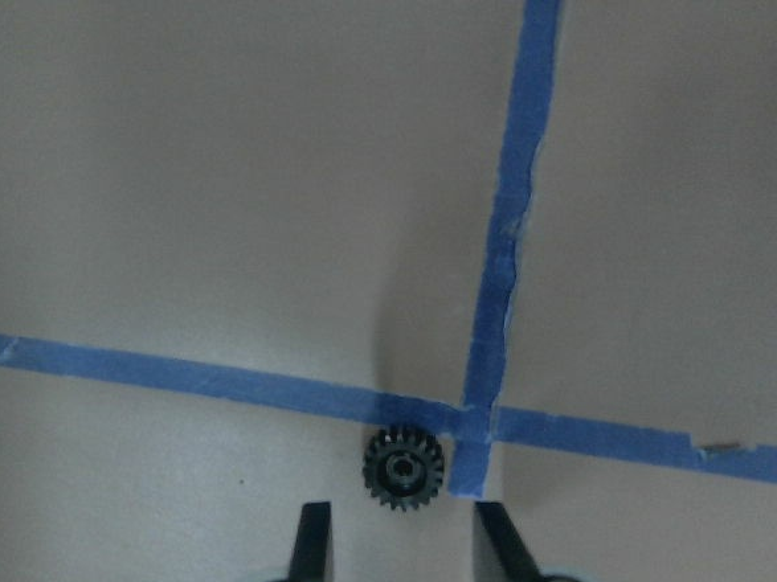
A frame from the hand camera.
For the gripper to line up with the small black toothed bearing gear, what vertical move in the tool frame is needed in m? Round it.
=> About 0.02m up.
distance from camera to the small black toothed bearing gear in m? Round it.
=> Maybe 0.16m.
